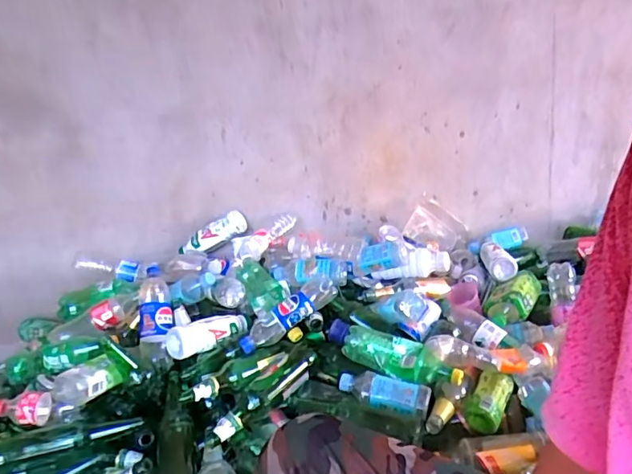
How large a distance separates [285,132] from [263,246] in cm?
30.4

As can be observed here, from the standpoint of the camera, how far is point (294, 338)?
1081 millimetres

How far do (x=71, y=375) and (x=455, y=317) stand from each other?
77.0cm

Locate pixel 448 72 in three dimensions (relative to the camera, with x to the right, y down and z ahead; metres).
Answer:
(0.353, -0.437, 1.325)

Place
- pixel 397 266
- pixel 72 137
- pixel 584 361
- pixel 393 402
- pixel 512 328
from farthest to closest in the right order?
pixel 72 137 > pixel 397 266 > pixel 512 328 > pixel 393 402 > pixel 584 361

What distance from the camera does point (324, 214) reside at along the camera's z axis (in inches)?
54.27

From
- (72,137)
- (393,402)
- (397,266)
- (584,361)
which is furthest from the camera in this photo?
(72,137)

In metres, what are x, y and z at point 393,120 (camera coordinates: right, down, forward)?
(0.207, -0.313, 1.342)

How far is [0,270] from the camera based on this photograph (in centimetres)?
140.0

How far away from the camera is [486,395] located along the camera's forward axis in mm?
905

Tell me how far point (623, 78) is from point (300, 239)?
98.1 cm

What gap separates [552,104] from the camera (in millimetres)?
1334

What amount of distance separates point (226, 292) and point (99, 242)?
0.49 meters

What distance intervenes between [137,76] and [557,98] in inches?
43.01

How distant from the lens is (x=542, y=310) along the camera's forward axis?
3.941 ft

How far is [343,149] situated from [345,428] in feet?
3.17

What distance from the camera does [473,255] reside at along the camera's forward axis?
1.30m

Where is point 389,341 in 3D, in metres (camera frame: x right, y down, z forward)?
(0.145, 0.205, 0.990)

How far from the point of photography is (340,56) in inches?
50.68

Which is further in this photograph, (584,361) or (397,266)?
(397,266)

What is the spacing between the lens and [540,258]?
138.2 centimetres

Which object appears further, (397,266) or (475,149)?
(475,149)
